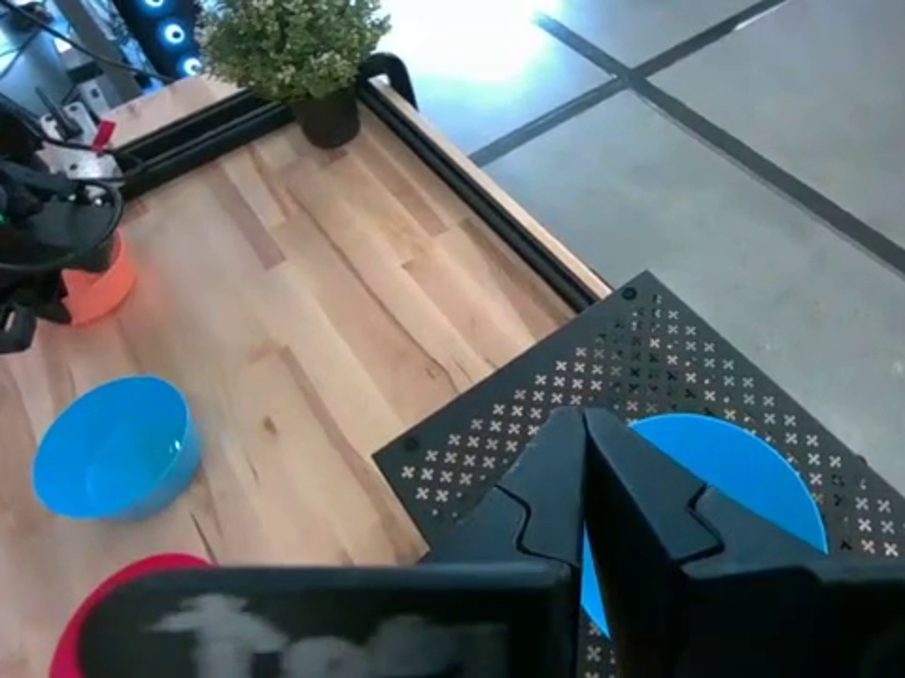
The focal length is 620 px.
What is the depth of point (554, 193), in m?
1.81
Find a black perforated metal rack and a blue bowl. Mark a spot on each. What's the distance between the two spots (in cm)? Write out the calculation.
Black perforated metal rack: pixel (637, 359), depth ≈ 38.5 cm
Blue bowl: pixel (116, 459), depth ≈ 51.1 cm
Offset across the image ≈ 42.5 cm
Depth offset = 51.1 − 38.5 = 12.6 cm
Total distance = √(offset across the image² + depth offset²) = √(42.5² + 12.6²) = 44.3 cm
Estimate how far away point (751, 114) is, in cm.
194.9
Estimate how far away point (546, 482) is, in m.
0.08
